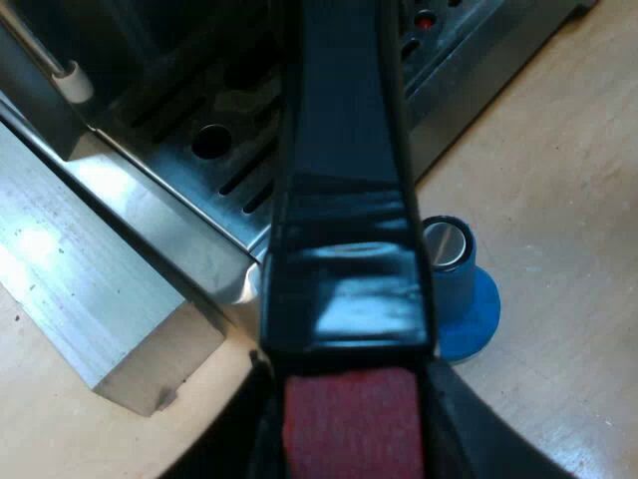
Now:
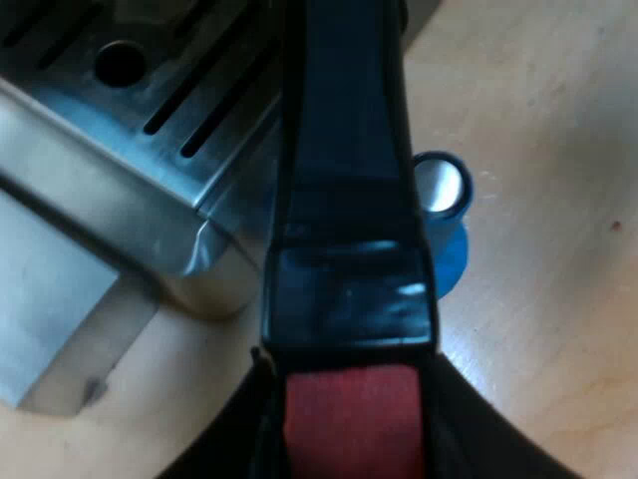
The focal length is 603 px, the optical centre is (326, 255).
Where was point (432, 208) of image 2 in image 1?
[438, 262]
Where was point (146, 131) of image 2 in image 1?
[221, 191]
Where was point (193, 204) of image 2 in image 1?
[247, 247]
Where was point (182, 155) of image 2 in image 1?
[245, 211]
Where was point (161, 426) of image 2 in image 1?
hidden
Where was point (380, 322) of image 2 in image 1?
moved
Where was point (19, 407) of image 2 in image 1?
[96, 391]
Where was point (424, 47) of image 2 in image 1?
[485, 134]
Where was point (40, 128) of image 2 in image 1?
[149, 186]
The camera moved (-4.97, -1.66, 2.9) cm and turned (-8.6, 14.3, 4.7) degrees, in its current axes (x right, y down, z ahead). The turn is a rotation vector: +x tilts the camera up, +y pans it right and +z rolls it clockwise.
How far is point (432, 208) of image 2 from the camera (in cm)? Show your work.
Match in image 1: (438, 262)
Lens distortion: small
Without the rotation = (438, 262) rotated by (8.6, -14.3, -4.7) degrees = (283, 168)
Parallax in x = 283 - 432 = -149 px
Pixels from centre = 283 - 326 = -43 px
Depth = (focal length * move right - pixels from centre * move ahead) / parallax = (603 * (-4.97) - (-43) * 2.9) / (-149) = (-2996.91 - (-124.7)) / (-149) = -2872.21 / (-149) = 19.3 cm
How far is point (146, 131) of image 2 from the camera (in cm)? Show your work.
Match in image 1: (221, 191)
Lens distortion: small
Without the rotation = (221, 191) rotated by (8.6, -14.3, -4.7) degrees = (40, 104)
Parallax in x = 40 - 146 = -106 px
Pixels from centre = 40 - 326 = -286 px
Depth = (focal length * move right - pixels from centre * move ahead) / parallax = (603 * (-4.97) - (-286) * 2.9) / (-106) = (-2996.91 - (-829.4)) / (-106) = -2167.51 / (-106) = 20.4 cm
